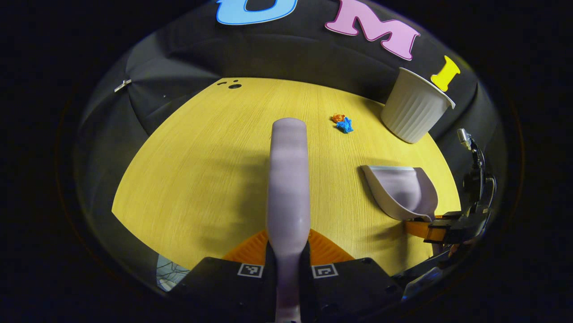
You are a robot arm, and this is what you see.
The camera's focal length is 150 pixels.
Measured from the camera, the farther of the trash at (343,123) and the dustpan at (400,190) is the trash.
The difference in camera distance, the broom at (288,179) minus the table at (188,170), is -11.7 cm.
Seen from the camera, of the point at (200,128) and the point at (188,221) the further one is the point at (200,128).
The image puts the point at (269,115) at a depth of 35.0 cm.
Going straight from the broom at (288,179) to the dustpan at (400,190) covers 28.6 cm.
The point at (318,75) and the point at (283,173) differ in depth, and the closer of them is the point at (283,173).
